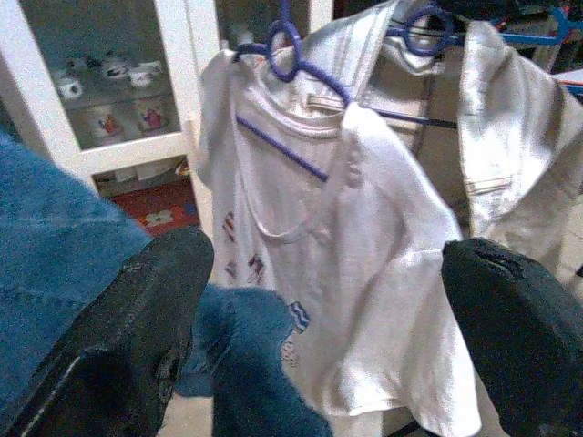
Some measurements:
From the viewpoint of this photo, the spot at 310,284 is 37.6 cm away.
From the viewpoint of this photo, the spot at 235,221 is 46.9 cm away.
From the viewpoint of this photo, the spot at 293,139 is 33.8 cm away.
From the viewpoint of this photo, the spot at 552,357 is 6.4 cm away.
From the viewpoint of this photo, the spot at 168,46 is 80.5 cm away.
From the viewpoint of this photo, the spot at 184,46 is 81.7 cm away.
In this image, the depth of the spot at 446,376 is roughly 26.0 cm.
